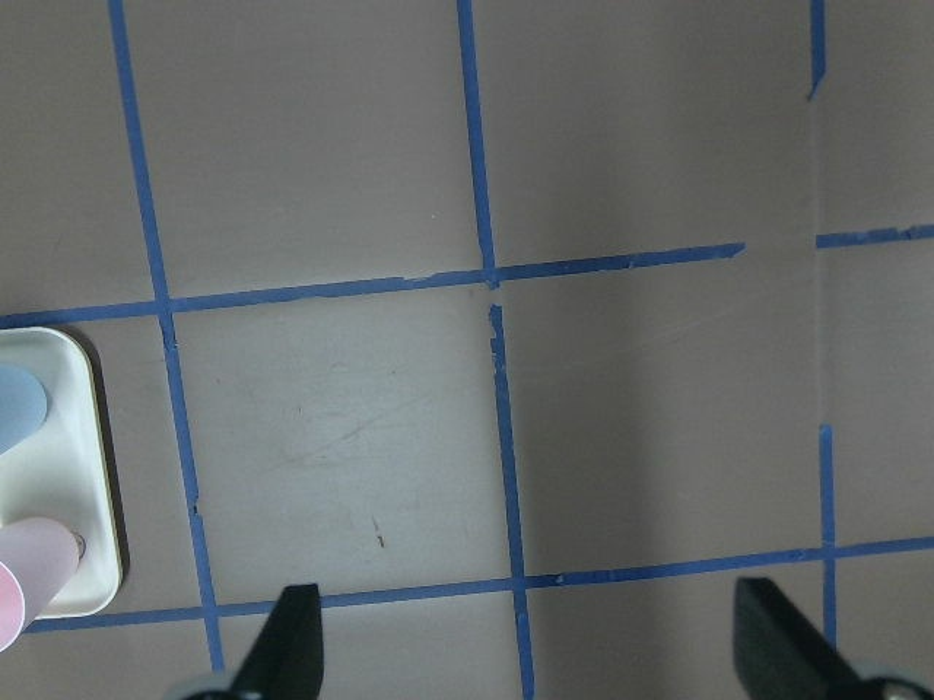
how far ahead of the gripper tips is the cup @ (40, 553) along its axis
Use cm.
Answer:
29.4 centimetres
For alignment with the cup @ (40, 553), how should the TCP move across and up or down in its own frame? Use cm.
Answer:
left: 31.4 centimetres; down: 11.6 centimetres
